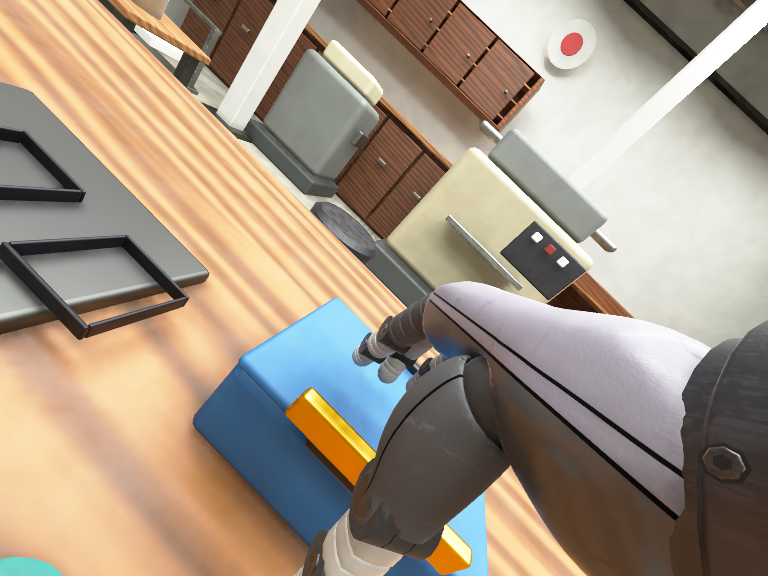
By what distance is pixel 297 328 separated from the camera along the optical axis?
0.740 ft

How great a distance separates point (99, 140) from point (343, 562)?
0.466 metres

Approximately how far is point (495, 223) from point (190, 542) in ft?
9.455

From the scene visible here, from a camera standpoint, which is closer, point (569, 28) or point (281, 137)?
point (281, 137)

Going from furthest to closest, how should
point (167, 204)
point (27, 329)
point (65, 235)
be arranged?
point (167, 204), point (65, 235), point (27, 329)

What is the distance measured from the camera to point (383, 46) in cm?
431.3

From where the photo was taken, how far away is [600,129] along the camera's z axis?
3893 millimetres

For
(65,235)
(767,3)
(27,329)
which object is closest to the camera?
(27,329)

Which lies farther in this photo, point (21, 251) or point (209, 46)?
point (209, 46)

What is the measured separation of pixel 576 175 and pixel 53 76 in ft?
11.959

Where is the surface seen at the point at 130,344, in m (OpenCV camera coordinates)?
(-0.175, 0.039, 0.213)

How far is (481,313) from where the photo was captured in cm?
8.7

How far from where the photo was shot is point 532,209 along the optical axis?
8.666ft

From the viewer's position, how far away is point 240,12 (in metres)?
3.887

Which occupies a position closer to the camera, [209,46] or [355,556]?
[355,556]

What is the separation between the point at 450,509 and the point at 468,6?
17.873ft

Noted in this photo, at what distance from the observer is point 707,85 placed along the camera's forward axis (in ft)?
11.639

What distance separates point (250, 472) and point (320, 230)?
48.2 centimetres

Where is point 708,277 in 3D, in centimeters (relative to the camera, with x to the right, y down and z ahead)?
(414.8, -13.4, 394.6)

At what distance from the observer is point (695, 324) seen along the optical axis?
4095 millimetres

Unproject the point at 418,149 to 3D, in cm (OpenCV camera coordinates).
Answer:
(41.4, -166.4, 370.8)

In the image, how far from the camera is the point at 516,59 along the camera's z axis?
3560mm

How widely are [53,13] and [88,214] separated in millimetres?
519
